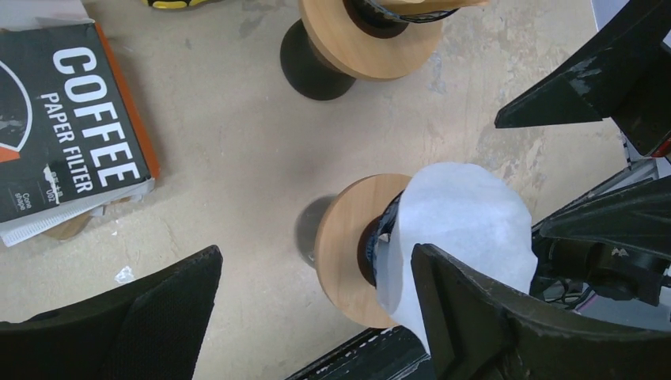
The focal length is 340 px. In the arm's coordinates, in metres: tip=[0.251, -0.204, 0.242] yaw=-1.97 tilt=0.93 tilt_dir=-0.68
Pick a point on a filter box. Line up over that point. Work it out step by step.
Filter box: at (63, 127)
Spot straight below the gripper: (255, 221)
Offset right in the image ~ -0.153 m
Offset up in the image ~ 0.077 m
Image right, in the arm's axes = (cos(yaw), sin(yaw)) = (cos(-1.97), sin(-1.97)) = (-0.389, -0.921)
Image up, in the arm's axes = (-sin(yaw), cos(yaw)) = (0.921, -0.389)
Move = offset right * image right + offset up * image up = -0.153 * (-0.389, -0.921) + 0.077 * (0.921, -0.389) = (0.130, 0.111) m
Goal = tip + move = (0.251, -0.204) + (0.130, 0.111) = (0.381, -0.093) m
Distance to move = sqrt(0.130**2 + 0.111**2) = 0.171 m
Lined up before the move (within 0.02 m)? 0.171 >= 0.02, so no
